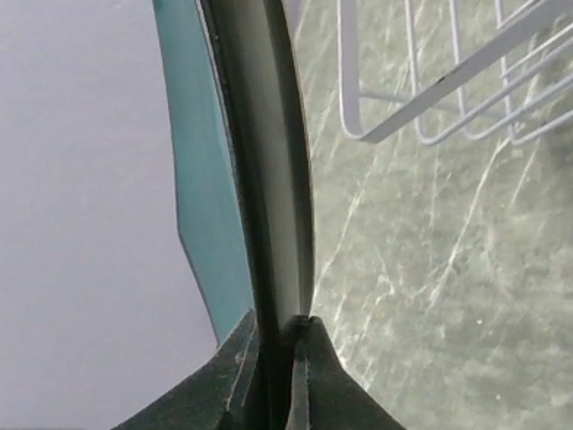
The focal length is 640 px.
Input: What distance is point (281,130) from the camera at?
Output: 11.4 cm
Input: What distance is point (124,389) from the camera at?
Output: 71.4 cm
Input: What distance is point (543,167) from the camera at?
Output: 33.9 cm
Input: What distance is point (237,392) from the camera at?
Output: 9.4 cm
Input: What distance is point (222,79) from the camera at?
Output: 9.8 cm
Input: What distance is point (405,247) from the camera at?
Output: 44.3 cm
